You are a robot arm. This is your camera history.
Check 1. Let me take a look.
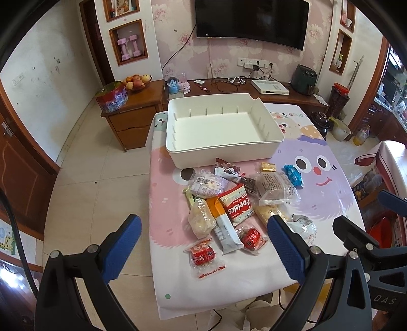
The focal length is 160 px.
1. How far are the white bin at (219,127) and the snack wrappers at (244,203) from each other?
29.4 centimetres
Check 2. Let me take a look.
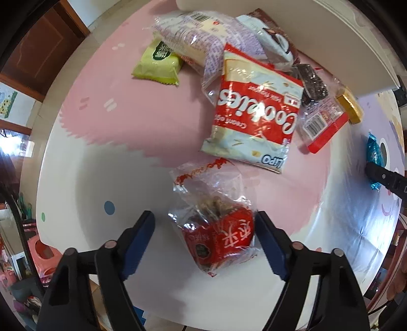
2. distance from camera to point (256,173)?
10.7 centimetres
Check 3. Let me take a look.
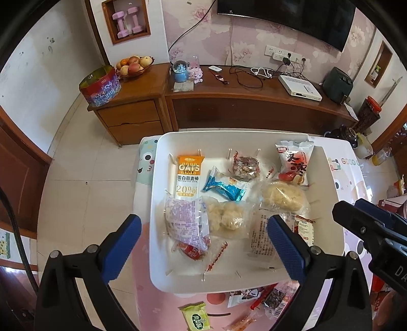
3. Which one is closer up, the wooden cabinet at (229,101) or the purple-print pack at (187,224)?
the purple-print pack
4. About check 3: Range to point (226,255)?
24.2 centimetres
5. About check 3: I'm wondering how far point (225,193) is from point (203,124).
97.0 centimetres
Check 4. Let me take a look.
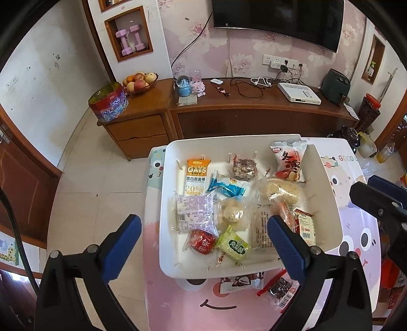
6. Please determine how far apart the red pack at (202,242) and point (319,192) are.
25.5 centimetres
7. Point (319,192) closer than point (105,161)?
yes
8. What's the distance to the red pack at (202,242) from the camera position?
25.4 centimetres
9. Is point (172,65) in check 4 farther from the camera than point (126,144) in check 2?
yes
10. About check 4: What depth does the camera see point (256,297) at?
21.6 centimetres
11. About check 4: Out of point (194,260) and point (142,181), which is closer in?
point (194,260)
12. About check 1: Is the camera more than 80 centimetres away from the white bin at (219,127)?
no
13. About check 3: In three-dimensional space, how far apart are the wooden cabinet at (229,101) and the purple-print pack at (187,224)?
92.3 centimetres
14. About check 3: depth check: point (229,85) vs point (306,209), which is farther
point (229,85)
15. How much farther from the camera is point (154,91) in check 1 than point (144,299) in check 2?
95.9 centimetres
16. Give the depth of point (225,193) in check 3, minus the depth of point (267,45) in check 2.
18.3 centimetres
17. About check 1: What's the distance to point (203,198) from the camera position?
35.9 centimetres
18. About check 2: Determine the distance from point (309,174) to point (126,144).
14.7 centimetres
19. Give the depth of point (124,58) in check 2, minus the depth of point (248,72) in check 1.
-120.9 centimetres
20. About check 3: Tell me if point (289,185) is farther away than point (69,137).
no
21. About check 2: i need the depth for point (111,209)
10.7 centimetres
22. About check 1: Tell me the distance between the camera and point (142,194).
112.2 centimetres
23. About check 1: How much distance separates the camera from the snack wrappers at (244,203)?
34.2 centimetres
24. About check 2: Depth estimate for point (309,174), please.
10.7 centimetres
